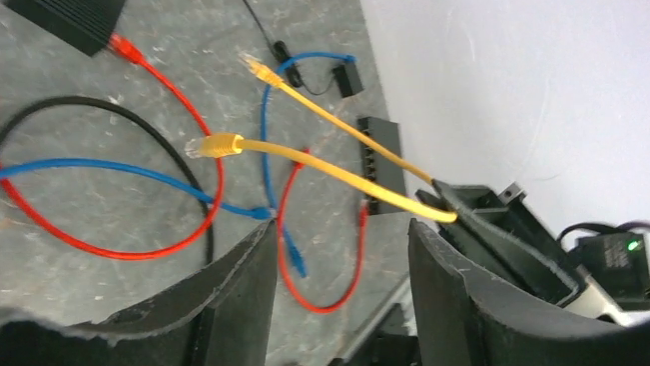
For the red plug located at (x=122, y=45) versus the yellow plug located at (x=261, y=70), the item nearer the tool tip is the red plug.
